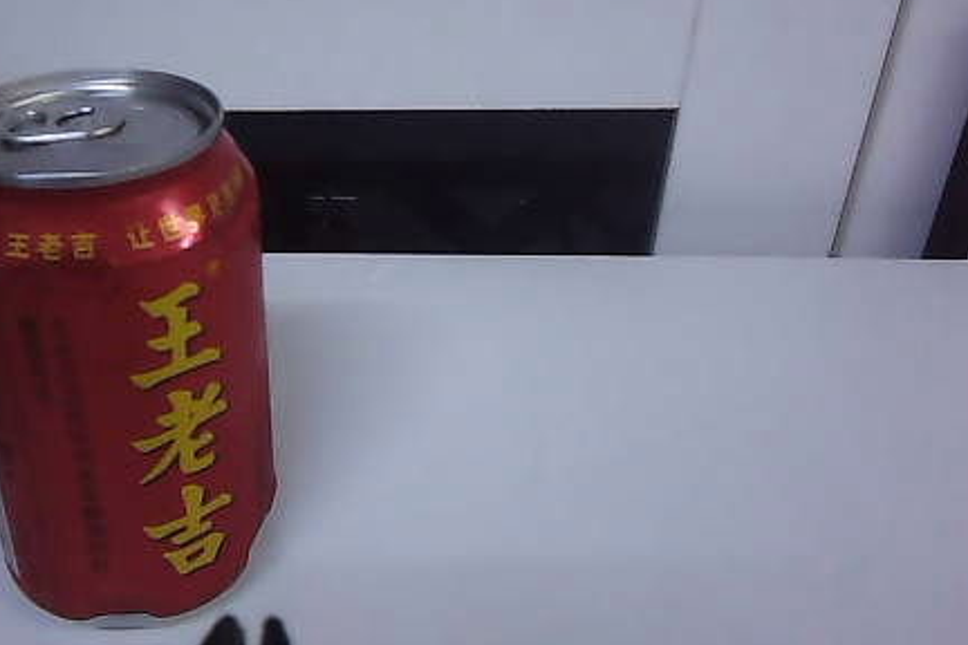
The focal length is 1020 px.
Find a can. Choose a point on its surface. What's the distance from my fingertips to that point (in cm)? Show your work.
Where the fingertips would meet: pixel (240, 643), depth ~ 9.6 cm
Can: pixel (90, 218), depth ~ 17.7 cm
Ahead = object depth - fingertip depth = 17.7 - 9.6 = 8.1 cm
Right of the fingertips ~ -3.4 cm
Down from the fingertips ~ -4.2 cm
Total distance = sqrt(ahead**2 + right**2 + down**2) = sqrt(8.1**2 + (-3.4)**2 + (-4.2)**2) = 9.7 cm
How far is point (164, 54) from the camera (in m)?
0.368
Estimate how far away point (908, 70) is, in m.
0.367
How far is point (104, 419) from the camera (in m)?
0.195
